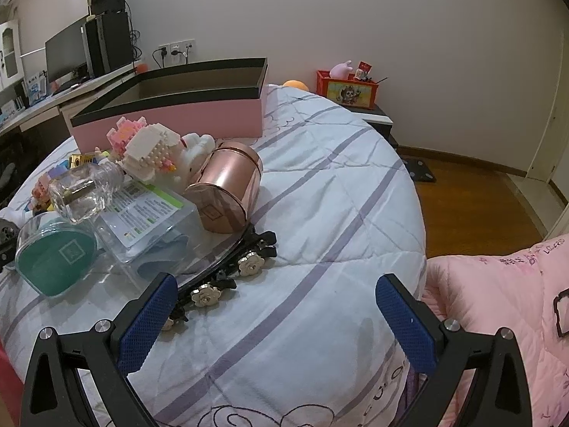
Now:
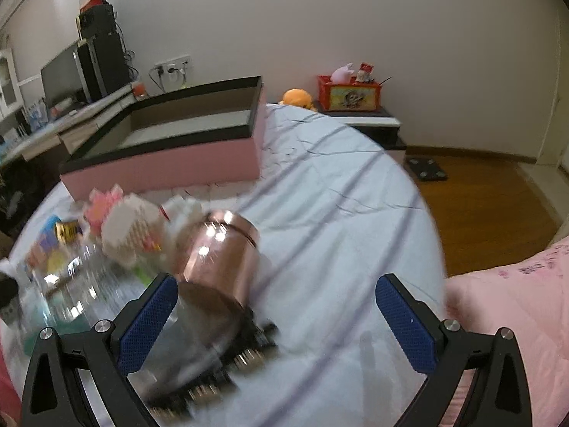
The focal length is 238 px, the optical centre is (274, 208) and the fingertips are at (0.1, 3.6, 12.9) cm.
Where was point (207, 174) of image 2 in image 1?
[213, 130]
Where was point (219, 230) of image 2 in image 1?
[232, 153]
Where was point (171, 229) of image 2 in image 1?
[187, 155]
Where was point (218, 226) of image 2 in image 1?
[231, 151]
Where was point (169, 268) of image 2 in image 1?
[182, 188]
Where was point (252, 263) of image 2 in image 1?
[256, 187]
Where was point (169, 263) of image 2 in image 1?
[182, 183]
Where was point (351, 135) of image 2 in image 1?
[344, 113]
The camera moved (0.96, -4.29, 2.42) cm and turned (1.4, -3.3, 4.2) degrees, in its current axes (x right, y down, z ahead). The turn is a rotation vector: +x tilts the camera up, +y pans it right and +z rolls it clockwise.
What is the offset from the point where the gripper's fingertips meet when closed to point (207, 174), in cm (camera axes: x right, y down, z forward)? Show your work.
Same point in image 1: (213, 130)
Lens distortion: too large to triangulate
Depth by eye ≈ 22.7 cm
Right of the camera ≈ -6.7 cm
Down from the camera ≈ -3.3 cm
Offset = (right, down, depth) - fingertips = (-6.7, -3.3, 22.7) - (0.1, 3.6, 12.9) = (-6.8, -6.9, 9.8) cm
Is that point where the fingertips would close? no
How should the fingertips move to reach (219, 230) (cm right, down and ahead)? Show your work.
Same point in image 1: (232, 153)
Lens distortion: small
Without the rotation = (232, 153) rotated by (-1.4, 3.3, -4.2) degrees = (243, 162)
Parallax in y = 162 - 230 = -68 px
Pixels from centre = 162 - 208 = -46 px
Depth = (focal length * move down - pixels from centre * move ahead) / parallax = (238 * (-4.29) - (-46) * 2.42) / (-68) = (-1021.02 - (-111.32)) / (-68) = -909.7 / (-68) = 13.4 cm
Right of the camera = (x - centre x) * depth / focal length = (219 - 274) * 13.4 / 238 = -3.1 cm
Down from the camera = (y - centre y) * depth / focal length = (230 - 208) * 13.4 / 238 = 1.2 cm
Offset = (right, down, depth) - fingertips = (-3.1, 1.2, 13.4) - (0.1, 3.6, 12.9) = (-3.2, -2.4, 0.5) cm
Is that point where the fingertips would close? no
